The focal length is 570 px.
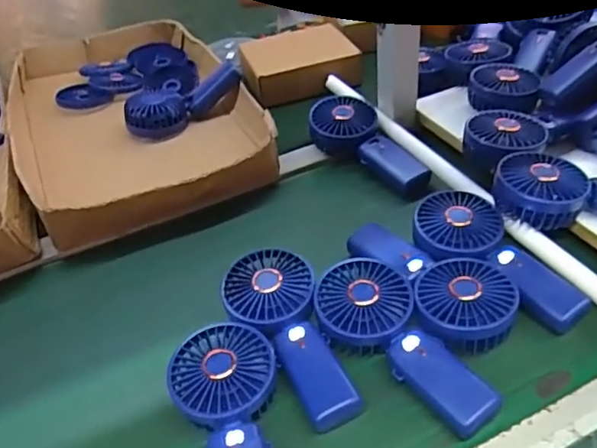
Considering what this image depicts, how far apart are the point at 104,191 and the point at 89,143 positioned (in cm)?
13.0

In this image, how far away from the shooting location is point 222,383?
463mm

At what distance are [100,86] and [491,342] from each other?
709 mm

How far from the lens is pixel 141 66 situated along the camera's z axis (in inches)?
37.21

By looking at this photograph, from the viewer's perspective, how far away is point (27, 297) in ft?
2.00

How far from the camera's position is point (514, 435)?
43.7 centimetres

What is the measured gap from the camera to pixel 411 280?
518 mm

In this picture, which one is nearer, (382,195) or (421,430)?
(421,430)

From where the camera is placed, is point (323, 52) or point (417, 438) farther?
point (323, 52)

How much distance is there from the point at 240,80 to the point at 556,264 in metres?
0.50

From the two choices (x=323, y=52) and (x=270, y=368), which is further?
(x=323, y=52)

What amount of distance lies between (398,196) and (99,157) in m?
0.42

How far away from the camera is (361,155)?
2.271 feet

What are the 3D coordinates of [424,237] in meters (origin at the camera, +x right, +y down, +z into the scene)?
(0.124, 0.013, 0.562)

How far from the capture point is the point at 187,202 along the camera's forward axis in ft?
2.18

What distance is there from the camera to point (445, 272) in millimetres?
522

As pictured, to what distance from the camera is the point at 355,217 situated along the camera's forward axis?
2.170 ft

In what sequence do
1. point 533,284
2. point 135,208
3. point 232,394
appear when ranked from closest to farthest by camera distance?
point 232,394 < point 533,284 < point 135,208

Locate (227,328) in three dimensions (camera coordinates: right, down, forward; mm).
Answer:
(-62, 90, 497)

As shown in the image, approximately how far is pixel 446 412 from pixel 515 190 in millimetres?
227

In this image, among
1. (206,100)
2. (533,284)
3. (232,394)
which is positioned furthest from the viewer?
(206,100)

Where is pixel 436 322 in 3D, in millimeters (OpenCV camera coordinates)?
(116, 83, 482)

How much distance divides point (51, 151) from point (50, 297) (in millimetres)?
273
